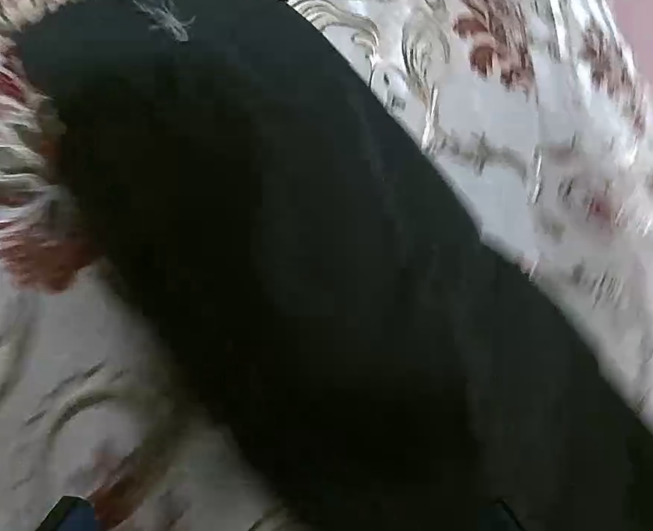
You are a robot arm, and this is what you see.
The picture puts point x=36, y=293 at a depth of 4.2 inches.
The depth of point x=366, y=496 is 5.3 inches.
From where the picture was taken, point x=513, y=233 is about 9.6 inches away.
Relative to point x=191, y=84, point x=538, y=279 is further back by 3.7 inches.
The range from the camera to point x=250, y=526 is 4.7 inches.
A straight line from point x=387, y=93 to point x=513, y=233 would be 4.0 inches long.
